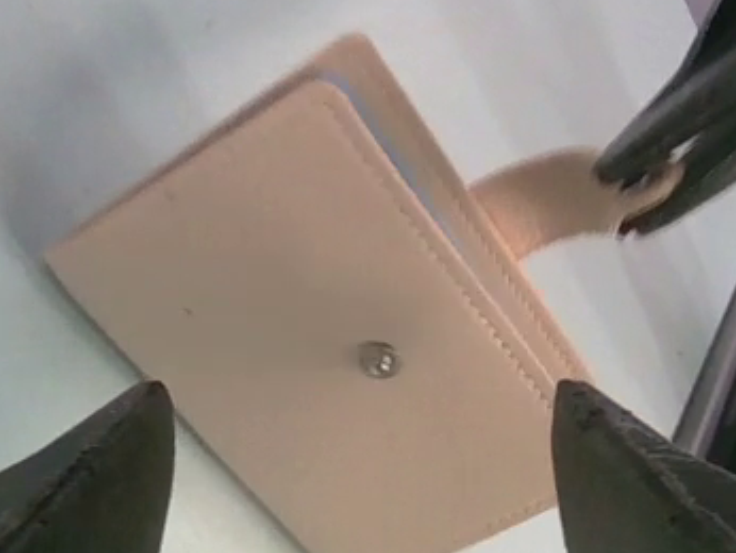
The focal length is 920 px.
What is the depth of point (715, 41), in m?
0.174
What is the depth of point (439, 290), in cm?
17.5
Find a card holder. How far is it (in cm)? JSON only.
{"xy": [300, 279], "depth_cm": 17.6}
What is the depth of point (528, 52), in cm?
39.7
